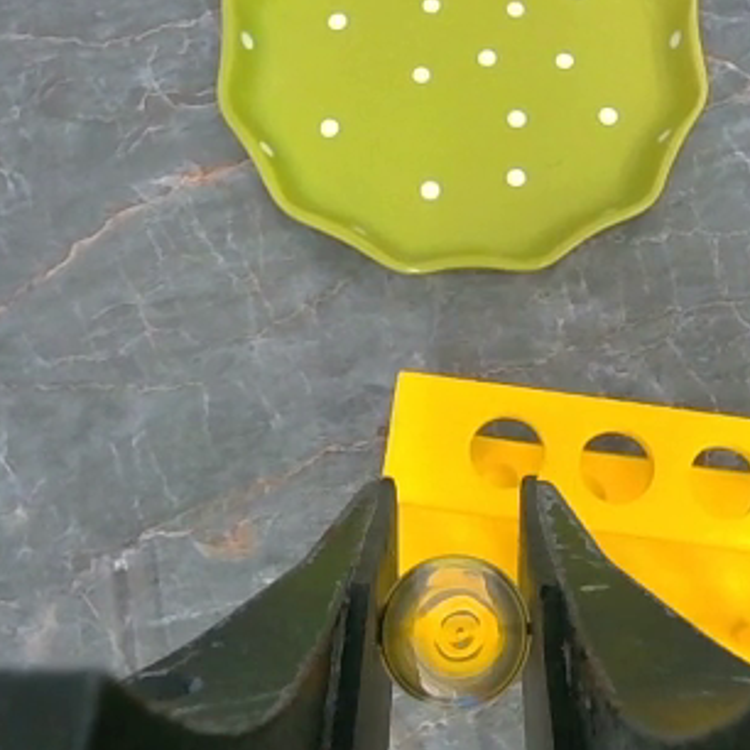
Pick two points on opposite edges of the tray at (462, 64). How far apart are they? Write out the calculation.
True size ≈ 19.2 cm
Opposite edges: (221, 57), (702, 57)
Size in pixels = 702 - 221 = 481 px
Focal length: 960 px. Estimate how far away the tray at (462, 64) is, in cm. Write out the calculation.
Depth = focal length * true size / size in pixels = 960 * 19.2 / 481 = 38.3 cm
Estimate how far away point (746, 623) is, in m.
0.34
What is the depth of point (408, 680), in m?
0.12
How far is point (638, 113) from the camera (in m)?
0.39
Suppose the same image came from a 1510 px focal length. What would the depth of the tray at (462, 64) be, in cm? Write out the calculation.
Depth = focal length * true size / size in pixels = 1510 * 19.2 / 481 = 60.3 cm
